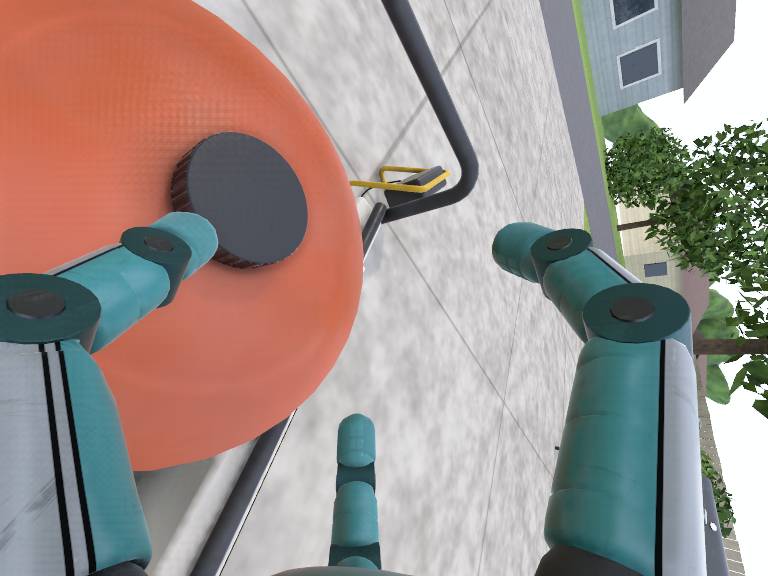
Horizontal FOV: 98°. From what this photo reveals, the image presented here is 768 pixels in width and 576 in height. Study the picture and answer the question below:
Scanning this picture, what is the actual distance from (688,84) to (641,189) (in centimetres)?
427.1

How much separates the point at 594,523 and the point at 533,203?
3546 millimetres

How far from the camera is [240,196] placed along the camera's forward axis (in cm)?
20.9

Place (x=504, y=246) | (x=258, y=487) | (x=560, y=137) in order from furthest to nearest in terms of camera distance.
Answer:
(x=560, y=137), (x=258, y=487), (x=504, y=246)

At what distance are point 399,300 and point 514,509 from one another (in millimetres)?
1609

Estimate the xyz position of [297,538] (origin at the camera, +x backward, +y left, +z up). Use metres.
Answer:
(-0.823, 0.211, -0.611)

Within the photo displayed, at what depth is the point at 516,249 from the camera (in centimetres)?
11.3

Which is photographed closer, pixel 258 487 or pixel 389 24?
pixel 258 487

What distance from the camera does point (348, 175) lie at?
43.92 inches

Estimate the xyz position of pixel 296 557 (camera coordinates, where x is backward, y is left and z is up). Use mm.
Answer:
(-816, 211, -651)

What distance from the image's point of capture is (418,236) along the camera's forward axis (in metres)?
1.435

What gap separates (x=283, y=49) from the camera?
0.950 meters

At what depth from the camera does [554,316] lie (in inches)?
134.48

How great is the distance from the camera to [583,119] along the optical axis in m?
8.639

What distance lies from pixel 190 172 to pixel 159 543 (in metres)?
0.325

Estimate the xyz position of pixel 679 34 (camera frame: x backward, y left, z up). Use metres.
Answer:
(-12.922, -11.316, 9.708)

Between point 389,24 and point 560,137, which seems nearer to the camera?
point 389,24

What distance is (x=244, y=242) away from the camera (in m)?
0.207

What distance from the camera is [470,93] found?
2.133 m

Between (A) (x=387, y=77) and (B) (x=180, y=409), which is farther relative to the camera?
(A) (x=387, y=77)

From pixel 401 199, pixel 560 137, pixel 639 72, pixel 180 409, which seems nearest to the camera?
pixel 180 409

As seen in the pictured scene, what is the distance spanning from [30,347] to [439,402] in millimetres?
1483

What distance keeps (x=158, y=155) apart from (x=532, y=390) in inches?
109.39
